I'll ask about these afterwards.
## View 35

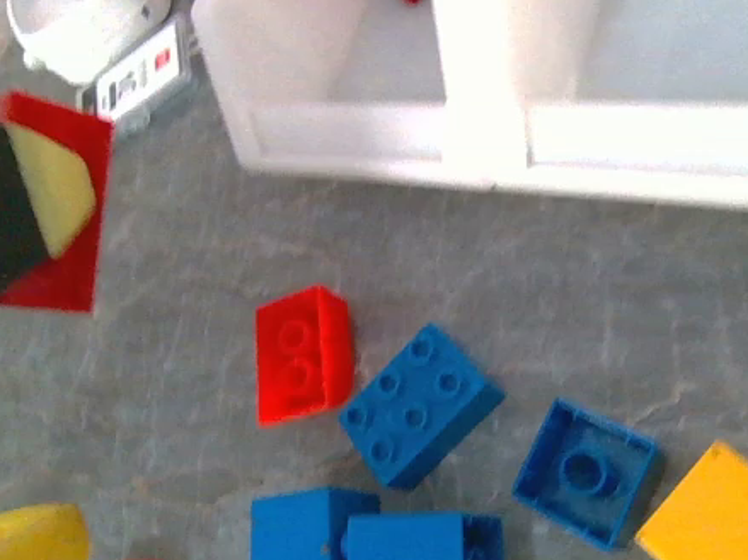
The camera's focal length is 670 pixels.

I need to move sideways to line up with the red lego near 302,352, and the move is 4.6 cm left.
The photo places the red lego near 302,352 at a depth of 25.0 cm.
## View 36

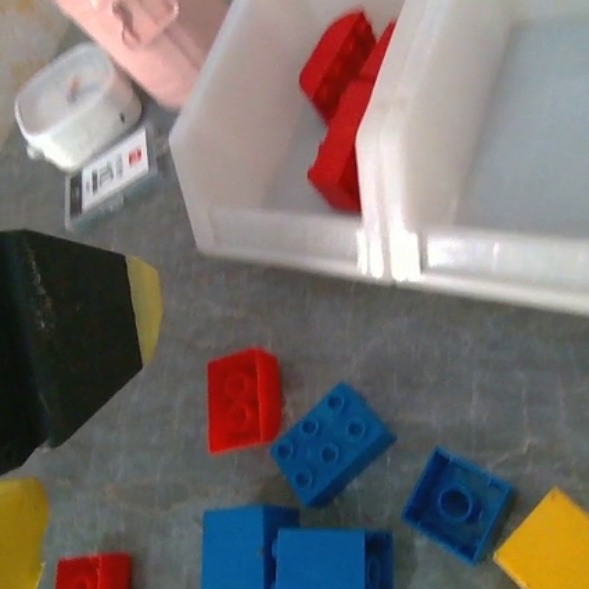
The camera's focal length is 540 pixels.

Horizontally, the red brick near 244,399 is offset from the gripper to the left.
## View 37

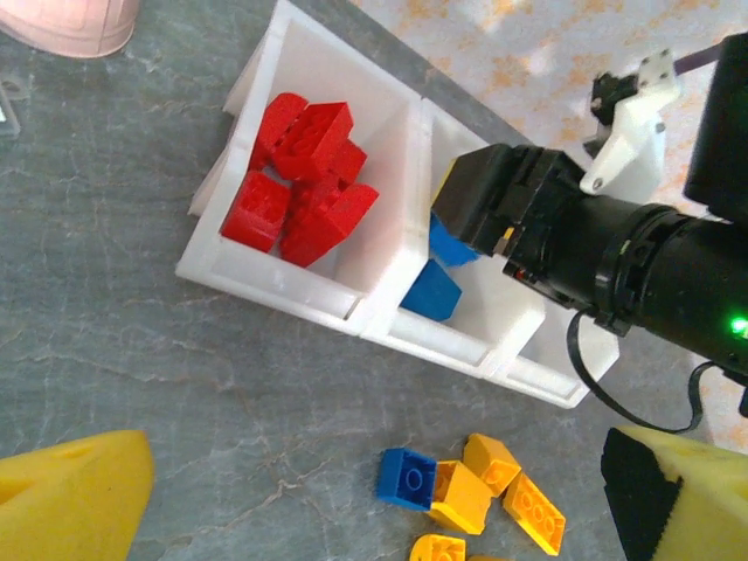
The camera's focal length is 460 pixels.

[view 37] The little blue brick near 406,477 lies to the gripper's right.
